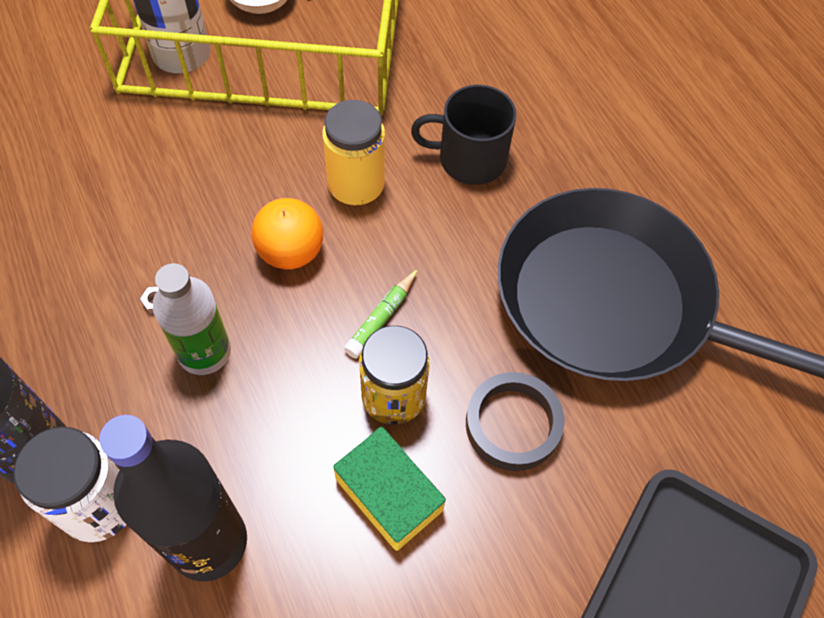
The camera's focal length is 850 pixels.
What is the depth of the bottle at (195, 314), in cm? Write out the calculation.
True span: about 5.6 cm
Edges: (163, 331), (215, 305)
Span in pixels = sqrt((215 - 163)^2 + (331 - 305)^2) = 58 px
Depth = focal length * true span / span in pixels = 850 * 5.6 / 58 = 82.1 cm
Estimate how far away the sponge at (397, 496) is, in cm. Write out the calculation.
True span: about 10.1 cm
Edges: (355, 446), (423, 527)
Span in pixels = sqrt((423 - 355)^2 + (527 - 446)^2) = 106 px
Depth = focal length * true span / span in pixels = 850 * 10.1 / 106 = 81.0 cm
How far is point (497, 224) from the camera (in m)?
0.999
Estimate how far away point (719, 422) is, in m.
0.891
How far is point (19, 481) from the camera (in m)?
0.713
